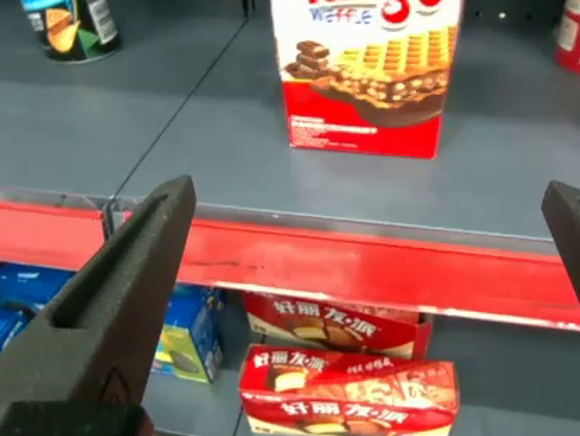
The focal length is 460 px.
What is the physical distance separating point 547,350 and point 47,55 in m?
0.696

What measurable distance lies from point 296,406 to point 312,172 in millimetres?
333

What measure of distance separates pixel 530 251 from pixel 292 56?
0.174 metres

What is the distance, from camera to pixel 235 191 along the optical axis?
11.05 inches

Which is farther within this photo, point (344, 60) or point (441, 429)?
point (441, 429)

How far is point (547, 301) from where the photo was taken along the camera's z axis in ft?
0.763

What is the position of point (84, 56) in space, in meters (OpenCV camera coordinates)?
(-0.183, -0.145, 0.426)

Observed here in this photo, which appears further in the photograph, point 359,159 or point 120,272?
point 359,159

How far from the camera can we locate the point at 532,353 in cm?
61.7

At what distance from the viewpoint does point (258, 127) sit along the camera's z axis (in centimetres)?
33.2

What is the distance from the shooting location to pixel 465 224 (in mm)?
241

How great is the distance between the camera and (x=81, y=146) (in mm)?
332

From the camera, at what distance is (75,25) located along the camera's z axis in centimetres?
40.8

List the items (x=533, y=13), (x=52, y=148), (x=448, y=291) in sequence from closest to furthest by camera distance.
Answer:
(x=448, y=291)
(x=52, y=148)
(x=533, y=13)

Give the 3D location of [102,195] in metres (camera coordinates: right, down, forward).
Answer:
(-0.113, -0.014, 0.291)

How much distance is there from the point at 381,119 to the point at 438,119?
0.035m

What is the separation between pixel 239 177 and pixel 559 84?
265 mm

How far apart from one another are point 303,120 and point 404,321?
34.5 cm

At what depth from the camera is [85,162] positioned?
319mm

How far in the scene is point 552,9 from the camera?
0.419m

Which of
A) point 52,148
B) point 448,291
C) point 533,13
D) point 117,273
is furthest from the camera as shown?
point 533,13

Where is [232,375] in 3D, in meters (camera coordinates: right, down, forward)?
(-0.076, 0.216, 0.647)

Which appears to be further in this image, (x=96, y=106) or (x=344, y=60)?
(x=96, y=106)
